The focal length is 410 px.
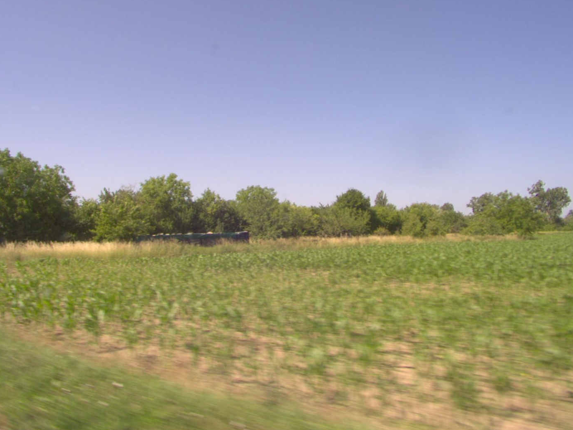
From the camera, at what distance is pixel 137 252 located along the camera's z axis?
28.3 meters

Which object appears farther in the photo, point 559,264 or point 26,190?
point 26,190

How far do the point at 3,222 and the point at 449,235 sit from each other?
207 feet

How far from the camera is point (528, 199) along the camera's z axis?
259ft

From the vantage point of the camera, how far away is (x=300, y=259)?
869 inches

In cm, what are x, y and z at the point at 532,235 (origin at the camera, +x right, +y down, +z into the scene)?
(4482, 365, 7890)

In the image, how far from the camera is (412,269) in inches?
763

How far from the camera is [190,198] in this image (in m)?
57.7

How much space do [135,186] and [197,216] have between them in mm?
9526

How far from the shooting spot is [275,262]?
21.6 metres

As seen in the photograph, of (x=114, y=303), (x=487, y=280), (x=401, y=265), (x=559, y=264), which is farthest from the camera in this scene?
(x=559, y=264)

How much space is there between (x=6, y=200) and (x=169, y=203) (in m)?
19.0

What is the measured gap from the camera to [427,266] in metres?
20.2

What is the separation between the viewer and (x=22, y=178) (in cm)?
4558

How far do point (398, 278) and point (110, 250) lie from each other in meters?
19.8

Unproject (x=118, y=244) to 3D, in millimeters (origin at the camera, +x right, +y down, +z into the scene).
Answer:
(-12771, 2155, 29817)

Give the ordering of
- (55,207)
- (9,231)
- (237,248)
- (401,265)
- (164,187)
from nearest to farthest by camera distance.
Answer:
1. (401,265)
2. (237,248)
3. (9,231)
4. (55,207)
5. (164,187)

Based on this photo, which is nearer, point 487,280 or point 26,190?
point 487,280

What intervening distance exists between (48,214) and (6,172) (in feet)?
20.3

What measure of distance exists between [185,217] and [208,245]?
1839 centimetres

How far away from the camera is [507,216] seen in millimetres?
80532

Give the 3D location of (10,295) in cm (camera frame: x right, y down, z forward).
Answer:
(-665, 187, 919)

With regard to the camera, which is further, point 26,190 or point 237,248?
point 26,190
